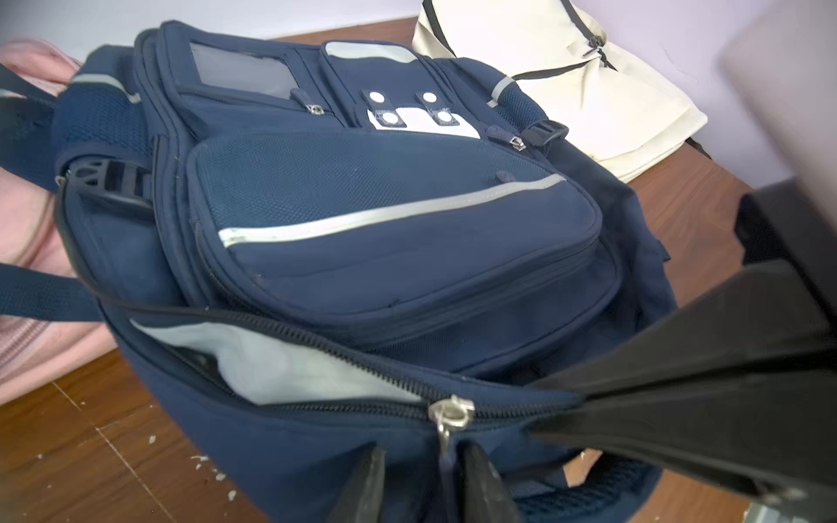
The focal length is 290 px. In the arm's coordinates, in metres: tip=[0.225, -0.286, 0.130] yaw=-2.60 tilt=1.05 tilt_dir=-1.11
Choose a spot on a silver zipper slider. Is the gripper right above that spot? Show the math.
Silver zipper slider: pixel (451, 409)
Spot straight below the gripper: (417, 434)
Gap right in the image ≈ 0.006 m
Gap up in the image ≈ 0.004 m
Image right, in the arm's axes = (cos(yaw), sin(yaw)) = (cos(-2.60), sin(-2.60)) = (-0.857, -0.516)
Image up, in the arm's axes = (-sin(yaw), cos(yaw)) = (0.516, -0.857)
Move = gap right · image right + gap up · image up = 0.006 · (-0.857, -0.516) + 0.004 · (0.516, -0.857) = (-0.003, -0.007) m
Goal = tip + move = (0.225, -0.286) + (-0.003, -0.007) = (0.222, -0.293) m
Distance to move = √((-0.003)² + (-0.007)²) = 0.008 m
Lined up (within 0.02 m)? 0.008 < 0.02, so yes
